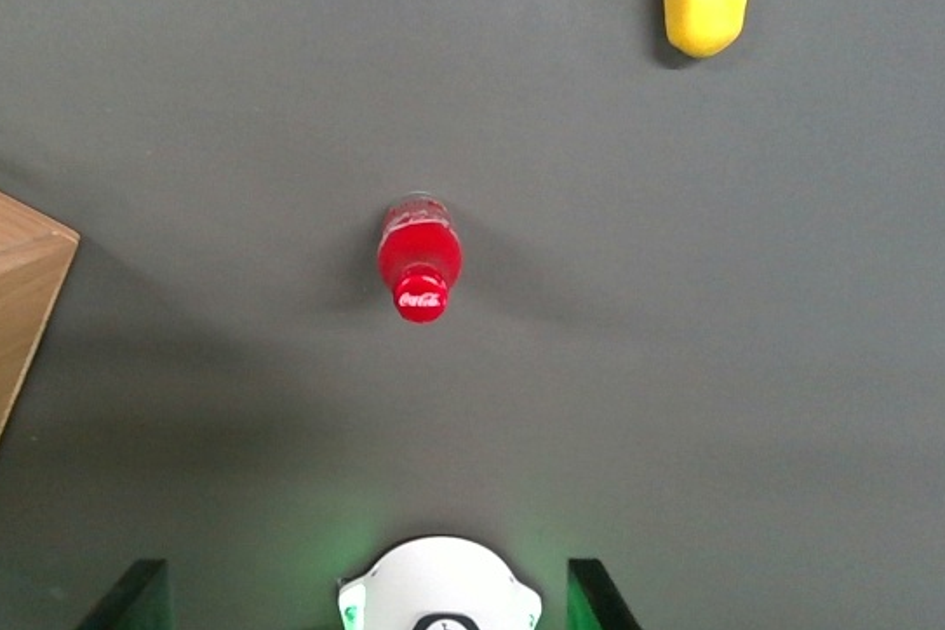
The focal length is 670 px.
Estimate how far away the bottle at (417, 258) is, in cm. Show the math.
True size ~ 5.0 cm
Opposite edges: (379, 272), (458, 245)
Size in the image = sqrt((458 - 379)**2 + (272 - 245)**2) = 83 px
Depth = focal length * true size / size in the image = 670 * 5.0 / 83 = 40.4 cm
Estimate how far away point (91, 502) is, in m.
0.598
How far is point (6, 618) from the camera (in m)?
0.647
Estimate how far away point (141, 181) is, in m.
0.498
